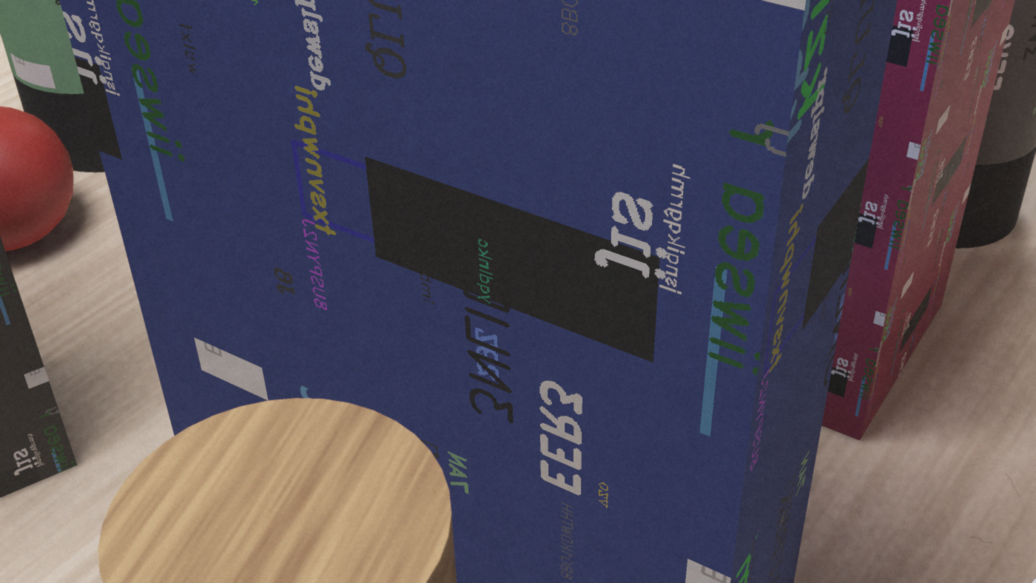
far object the surface at (831, 229) vs the surface at (918, 122): surface at (918, 122)
Euclidean distance the surface at (12, 96) to the surface at (930, 444) (centimeters): 45
the surface at (930, 444) or the surface at (344, 519) farther away: surface at (930, 444)
